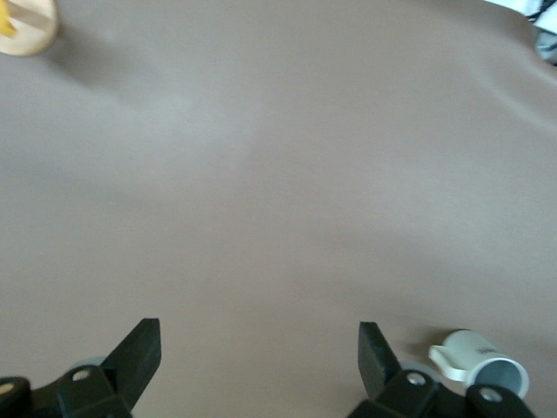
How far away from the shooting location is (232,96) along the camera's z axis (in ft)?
1.76

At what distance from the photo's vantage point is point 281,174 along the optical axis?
55.1 cm

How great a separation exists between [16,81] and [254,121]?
38.5cm

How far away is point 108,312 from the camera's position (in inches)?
22.80

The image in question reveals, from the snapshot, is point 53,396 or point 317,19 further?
point 317,19

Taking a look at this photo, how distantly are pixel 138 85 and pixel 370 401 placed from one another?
57.2 cm

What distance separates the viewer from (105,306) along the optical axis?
1.896 ft

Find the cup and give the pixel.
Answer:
(483, 370)

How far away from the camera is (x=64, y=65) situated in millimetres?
533

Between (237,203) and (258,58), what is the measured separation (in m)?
0.23

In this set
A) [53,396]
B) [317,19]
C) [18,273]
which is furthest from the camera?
[18,273]

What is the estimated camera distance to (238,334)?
22.94 inches

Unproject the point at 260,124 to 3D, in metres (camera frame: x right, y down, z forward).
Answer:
(-0.033, -0.142, 0.542)

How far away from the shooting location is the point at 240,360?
58.8 cm

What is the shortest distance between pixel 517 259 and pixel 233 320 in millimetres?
494

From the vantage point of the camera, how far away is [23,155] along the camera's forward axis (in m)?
0.55

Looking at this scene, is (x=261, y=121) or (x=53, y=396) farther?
(x=261, y=121)

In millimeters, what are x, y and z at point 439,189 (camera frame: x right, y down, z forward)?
(261, -39, 555)
